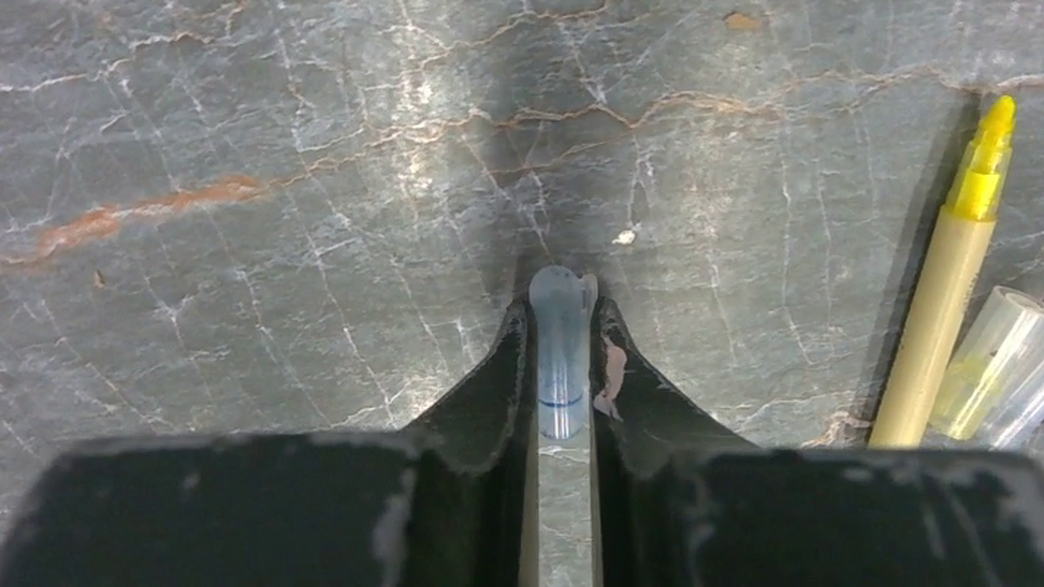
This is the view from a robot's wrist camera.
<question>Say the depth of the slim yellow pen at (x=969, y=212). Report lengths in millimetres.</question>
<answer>About 134 mm</answer>
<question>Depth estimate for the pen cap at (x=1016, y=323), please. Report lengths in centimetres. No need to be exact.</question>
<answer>About 15 cm</answer>
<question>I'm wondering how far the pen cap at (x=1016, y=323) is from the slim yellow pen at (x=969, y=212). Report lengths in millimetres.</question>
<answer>About 33 mm</answer>
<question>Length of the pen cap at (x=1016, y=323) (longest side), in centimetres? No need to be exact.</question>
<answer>About 4 cm</answer>
